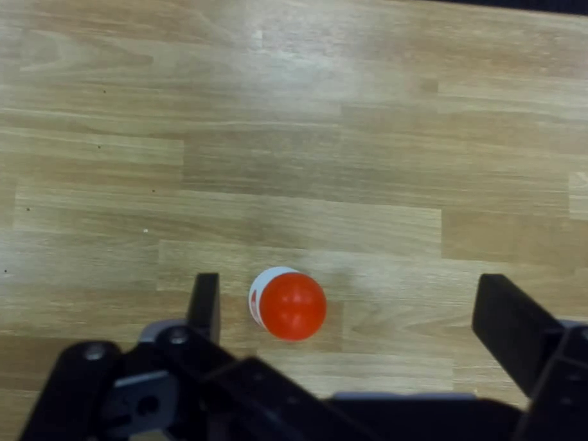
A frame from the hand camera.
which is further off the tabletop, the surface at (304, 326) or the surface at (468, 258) the surface at (304, 326)
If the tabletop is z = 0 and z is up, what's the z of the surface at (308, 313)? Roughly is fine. 7 cm
